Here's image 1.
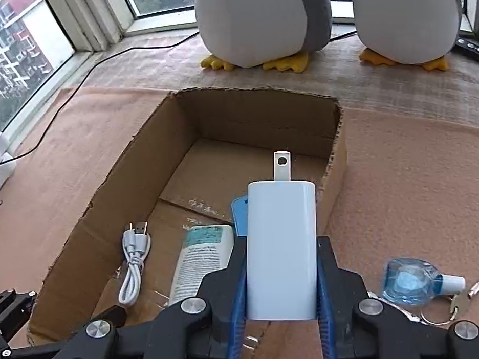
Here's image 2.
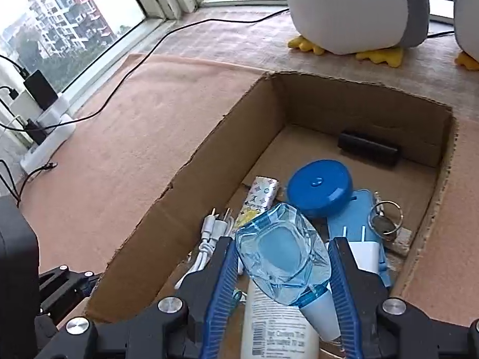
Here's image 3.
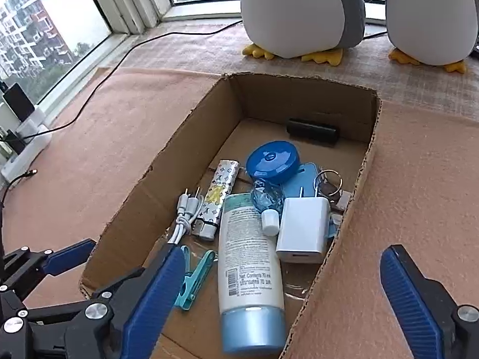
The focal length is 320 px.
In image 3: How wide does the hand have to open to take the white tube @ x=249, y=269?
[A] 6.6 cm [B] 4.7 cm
B

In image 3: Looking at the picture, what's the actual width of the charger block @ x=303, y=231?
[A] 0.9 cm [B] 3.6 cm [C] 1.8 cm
B

